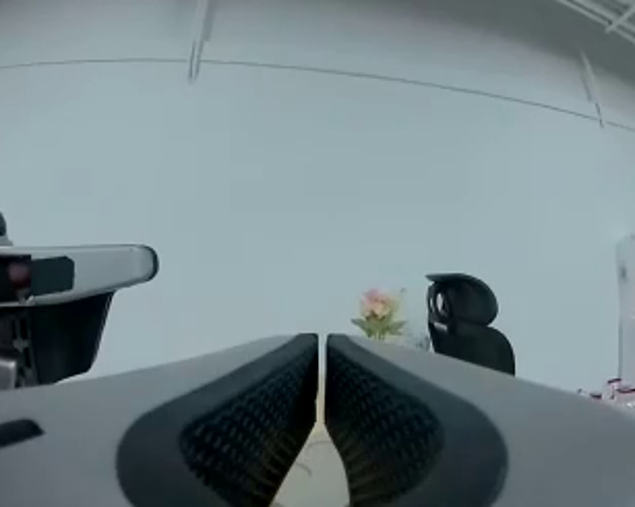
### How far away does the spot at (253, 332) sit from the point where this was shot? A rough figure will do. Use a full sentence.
In camera coordinates, the spot at (253, 332) has a depth of 123cm.

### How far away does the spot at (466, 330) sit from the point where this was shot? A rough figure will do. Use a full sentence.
In camera coordinates, the spot at (466, 330) has a depth of 88cm.

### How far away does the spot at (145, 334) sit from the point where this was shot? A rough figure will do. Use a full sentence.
In camera coordinates, the spot at (145, 334) has a depth of 118cm.

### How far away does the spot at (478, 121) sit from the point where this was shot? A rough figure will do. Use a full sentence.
In camera coordinates, the spot at (478, 121) has a depth of 144cm.

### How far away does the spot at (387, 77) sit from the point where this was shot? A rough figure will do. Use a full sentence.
In camera coordinates, the spot at (387, 77) has a depth of 140cm.

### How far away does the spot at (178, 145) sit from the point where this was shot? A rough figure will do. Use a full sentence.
In camera coordinates, the spot at (178, 145) has a depth of 125cm.

